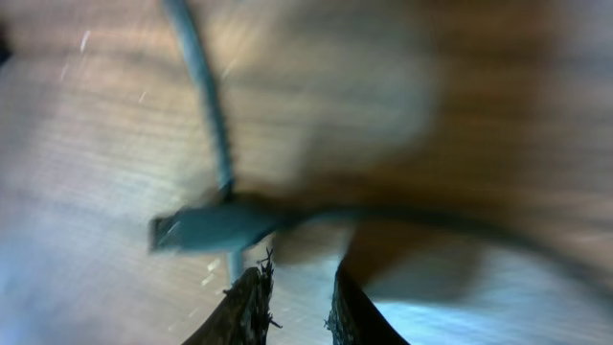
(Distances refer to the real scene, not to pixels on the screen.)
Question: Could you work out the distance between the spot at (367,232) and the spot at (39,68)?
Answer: 13.1 cm.

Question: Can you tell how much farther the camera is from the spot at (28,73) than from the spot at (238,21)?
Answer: 4.3 cm.

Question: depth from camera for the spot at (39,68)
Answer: 11.5 cm.

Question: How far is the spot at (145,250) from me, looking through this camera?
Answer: 13.6 cm.

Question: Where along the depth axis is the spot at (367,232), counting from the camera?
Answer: 8.5 cm.

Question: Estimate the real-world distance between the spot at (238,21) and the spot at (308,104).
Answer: 2.6 cm.

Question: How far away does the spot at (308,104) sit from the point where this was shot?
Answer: 7.7 cm.

